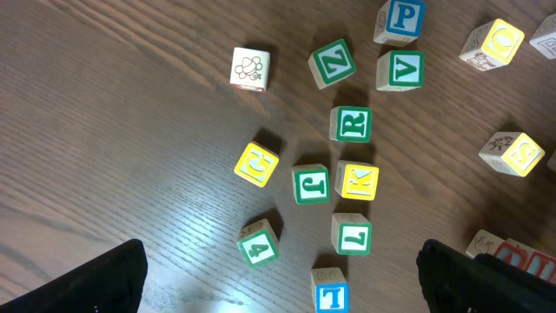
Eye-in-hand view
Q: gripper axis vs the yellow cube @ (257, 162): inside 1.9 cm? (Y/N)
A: N
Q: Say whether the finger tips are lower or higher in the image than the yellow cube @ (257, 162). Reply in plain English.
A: The finger tips are lower in the image.
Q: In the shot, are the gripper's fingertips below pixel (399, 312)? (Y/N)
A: N.
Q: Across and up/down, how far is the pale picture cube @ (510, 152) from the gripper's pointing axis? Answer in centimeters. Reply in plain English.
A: The alignment correction needed for the pale picture cube @ (510, 152) in the gripper's own frame is 20.6 cm right and 3.4 cm down.
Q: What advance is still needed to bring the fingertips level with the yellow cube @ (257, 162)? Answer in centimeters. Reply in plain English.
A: Along the gripper's pointing direction, the yellow cube @ (257, 162) lies ahead of the fingertips by 14.7 cm.
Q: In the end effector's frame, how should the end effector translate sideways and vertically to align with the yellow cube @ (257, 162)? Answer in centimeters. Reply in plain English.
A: The in-plane displacement from the gripper axis to the yellow cube @ (257, 162) amounts to 1.9 cm left and 4.0 cm down.
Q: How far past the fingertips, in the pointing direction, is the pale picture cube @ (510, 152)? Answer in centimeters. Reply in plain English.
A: Along the tool axis, the pale picture cube @ (510, 152) sits beyond the tool tip by 15.6 cm.
